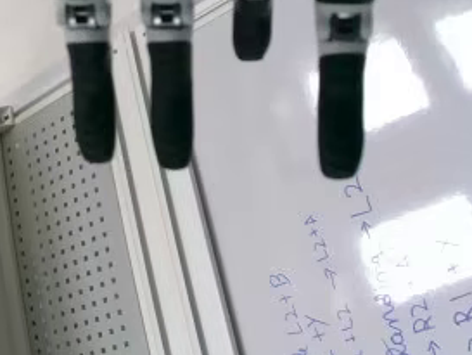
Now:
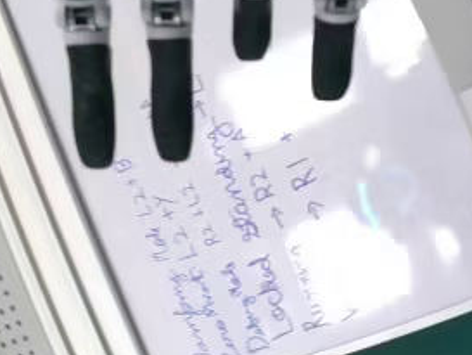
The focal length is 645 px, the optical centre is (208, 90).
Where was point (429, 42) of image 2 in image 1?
out of view
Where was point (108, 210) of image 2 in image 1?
[256, 325]
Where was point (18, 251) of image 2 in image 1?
[157, 353]
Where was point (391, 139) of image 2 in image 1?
out of view
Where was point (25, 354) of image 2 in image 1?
out of view
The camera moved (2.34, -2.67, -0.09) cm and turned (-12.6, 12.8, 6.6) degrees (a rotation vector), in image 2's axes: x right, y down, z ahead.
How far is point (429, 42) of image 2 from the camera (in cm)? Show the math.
In image 1: out of view, so can't triangulate
Depth by eye ≈ 46.2 cm
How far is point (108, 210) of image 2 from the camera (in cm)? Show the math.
In image 1: (256, 325)
Lens distortion: too large to triangulate
Depth by eye ≈ 57.3 cm
